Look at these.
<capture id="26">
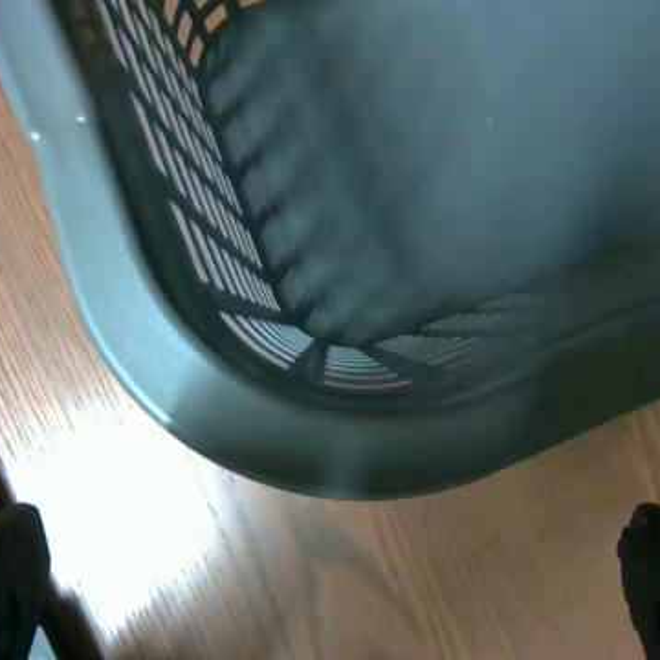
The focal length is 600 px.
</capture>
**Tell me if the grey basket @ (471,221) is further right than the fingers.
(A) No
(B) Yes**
(B)

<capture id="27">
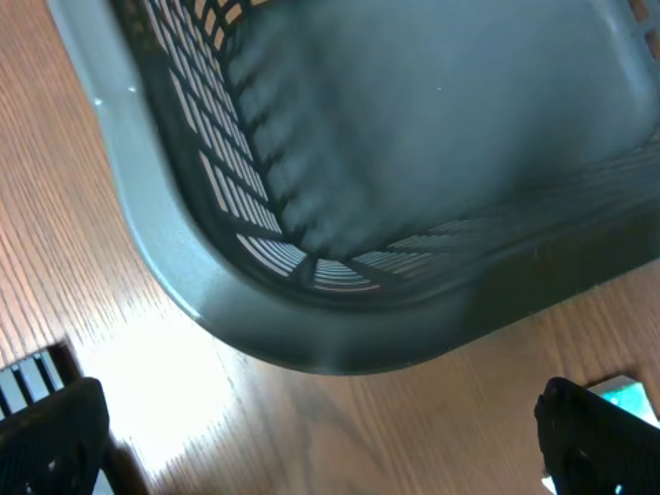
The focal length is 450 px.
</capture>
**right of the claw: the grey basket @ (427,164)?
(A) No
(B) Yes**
(B)

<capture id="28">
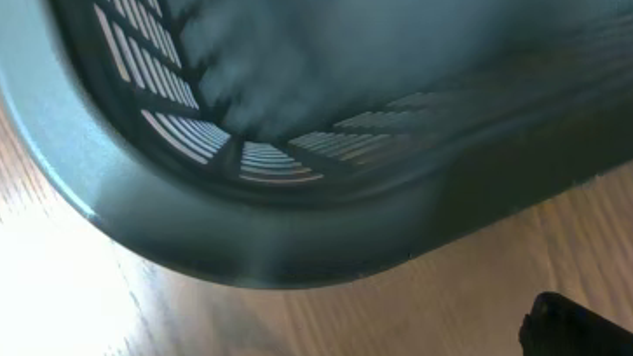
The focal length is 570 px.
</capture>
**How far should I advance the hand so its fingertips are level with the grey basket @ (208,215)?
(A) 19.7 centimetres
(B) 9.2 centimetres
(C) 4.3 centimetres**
(C)

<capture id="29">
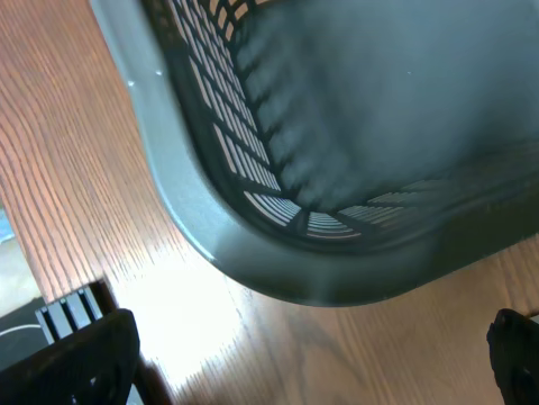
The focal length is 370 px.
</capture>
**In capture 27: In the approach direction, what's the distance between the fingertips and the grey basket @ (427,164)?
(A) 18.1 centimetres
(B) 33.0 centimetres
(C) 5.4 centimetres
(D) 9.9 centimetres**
(B)

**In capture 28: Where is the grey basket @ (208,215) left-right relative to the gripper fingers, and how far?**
0.8 centimetres left.

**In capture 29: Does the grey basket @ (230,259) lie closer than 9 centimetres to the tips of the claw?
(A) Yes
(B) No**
(A)

